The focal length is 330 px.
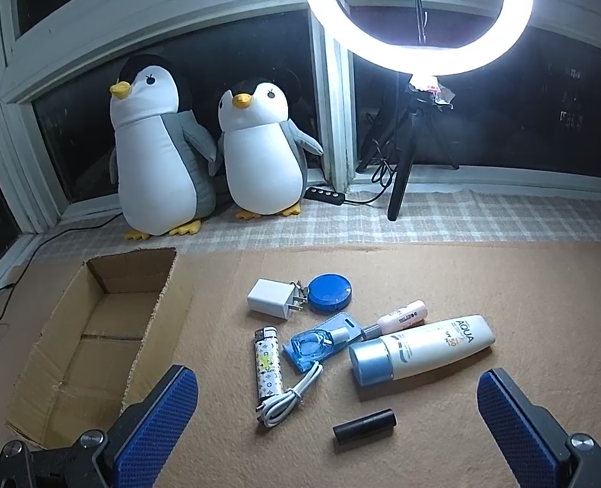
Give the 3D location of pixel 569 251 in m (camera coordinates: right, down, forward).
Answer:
(0.398, 0.001, 0.378)

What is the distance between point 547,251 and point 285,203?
405mm

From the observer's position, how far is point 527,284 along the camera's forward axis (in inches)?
13.56

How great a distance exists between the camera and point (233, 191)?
51.3 cm

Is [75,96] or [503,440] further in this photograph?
[75,96]

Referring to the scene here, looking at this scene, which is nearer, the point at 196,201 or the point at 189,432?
the point at 189,432

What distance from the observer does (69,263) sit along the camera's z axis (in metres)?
0.523

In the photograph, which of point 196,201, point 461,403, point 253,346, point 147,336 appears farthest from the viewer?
point 196,201

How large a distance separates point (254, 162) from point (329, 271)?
194 millimetres

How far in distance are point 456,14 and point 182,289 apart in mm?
554

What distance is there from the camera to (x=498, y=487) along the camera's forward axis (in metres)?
0.177

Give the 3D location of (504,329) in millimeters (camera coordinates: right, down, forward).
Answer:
(218, 89, 301)

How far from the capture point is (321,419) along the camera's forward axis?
0.262m

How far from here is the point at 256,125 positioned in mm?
452

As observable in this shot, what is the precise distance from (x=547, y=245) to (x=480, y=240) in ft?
0.363

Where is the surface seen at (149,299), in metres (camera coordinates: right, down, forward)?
(-0.203, 0.069, 0.407)

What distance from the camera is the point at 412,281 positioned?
37.9cm

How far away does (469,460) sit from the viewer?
0.672 feet

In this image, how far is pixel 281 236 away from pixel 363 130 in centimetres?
22.9

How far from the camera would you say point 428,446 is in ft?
0.735

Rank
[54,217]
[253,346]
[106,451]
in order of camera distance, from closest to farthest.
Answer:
[106,451]
[253,346]
[54,217]

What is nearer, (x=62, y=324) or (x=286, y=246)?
(x=62, y=324)

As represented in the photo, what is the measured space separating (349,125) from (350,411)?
42.3 cm
